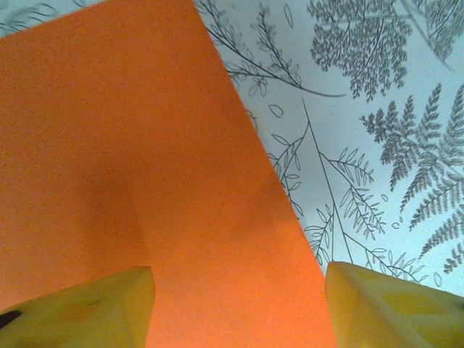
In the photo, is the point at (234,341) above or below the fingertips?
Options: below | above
below
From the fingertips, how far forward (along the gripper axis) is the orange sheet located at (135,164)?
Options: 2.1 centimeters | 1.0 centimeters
2.1 centimeters
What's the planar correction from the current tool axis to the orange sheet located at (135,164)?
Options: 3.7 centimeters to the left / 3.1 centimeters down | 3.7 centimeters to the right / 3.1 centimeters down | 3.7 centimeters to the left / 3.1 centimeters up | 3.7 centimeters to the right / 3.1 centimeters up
3.7 centimeters to the left / 3.1 centimeters up
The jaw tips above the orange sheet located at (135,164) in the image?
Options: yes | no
no
